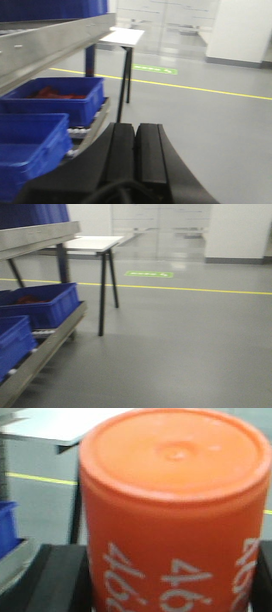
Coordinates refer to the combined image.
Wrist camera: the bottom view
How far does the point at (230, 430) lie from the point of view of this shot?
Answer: 10 cm
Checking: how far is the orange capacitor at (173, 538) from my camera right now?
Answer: 8 cm
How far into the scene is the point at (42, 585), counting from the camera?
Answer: 10 cm
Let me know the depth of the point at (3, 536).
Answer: 159 cm
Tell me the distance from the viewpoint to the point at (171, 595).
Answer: 9 cm
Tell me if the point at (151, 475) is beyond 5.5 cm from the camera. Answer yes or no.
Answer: Yes
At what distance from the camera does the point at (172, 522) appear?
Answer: 8 cm
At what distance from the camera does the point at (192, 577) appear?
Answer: 9 cm
